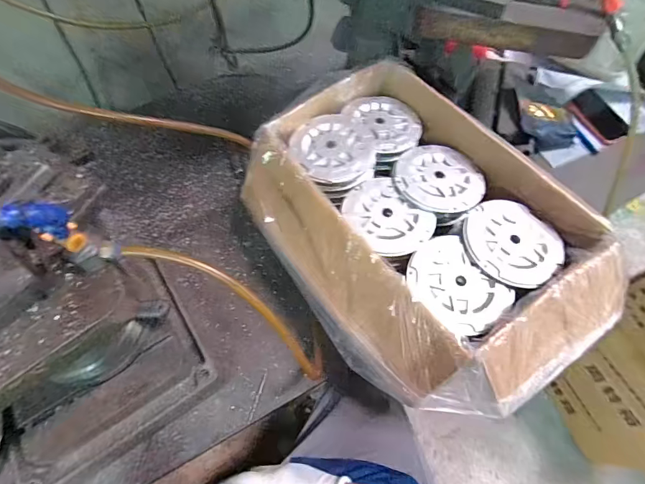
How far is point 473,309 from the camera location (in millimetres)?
488

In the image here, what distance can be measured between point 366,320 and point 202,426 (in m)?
0.32

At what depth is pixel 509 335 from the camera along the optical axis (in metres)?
0.43

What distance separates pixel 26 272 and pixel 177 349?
278 mm

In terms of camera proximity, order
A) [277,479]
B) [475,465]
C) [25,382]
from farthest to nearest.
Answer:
[475,465] → [277,479] → [25,382]

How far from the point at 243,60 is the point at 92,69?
1.211ft

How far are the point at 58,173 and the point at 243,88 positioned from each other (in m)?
0.66

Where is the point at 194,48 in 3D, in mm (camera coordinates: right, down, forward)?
(-342, -519, 1010)

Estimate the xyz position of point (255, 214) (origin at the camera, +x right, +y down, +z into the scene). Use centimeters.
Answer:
(-11.0, -4.5, 61.5)

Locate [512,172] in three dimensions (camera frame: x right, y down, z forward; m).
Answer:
(0.283, -0.104, 0.561)

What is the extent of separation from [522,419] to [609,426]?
221 millimetres

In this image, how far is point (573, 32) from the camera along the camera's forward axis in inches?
21.43

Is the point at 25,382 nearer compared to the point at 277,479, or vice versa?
the point at 25,382

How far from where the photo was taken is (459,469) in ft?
3.65

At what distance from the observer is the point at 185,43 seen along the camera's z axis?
3.243ft

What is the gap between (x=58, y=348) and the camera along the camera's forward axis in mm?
343

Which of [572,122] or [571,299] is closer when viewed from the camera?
[571,299]

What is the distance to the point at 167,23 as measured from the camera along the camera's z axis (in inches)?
36.77

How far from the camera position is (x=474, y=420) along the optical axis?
1149 mm

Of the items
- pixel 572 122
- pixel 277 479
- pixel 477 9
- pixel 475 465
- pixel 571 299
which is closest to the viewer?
pixel 277 479

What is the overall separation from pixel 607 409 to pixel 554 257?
0.72 meters

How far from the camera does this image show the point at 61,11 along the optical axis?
0.80 meters
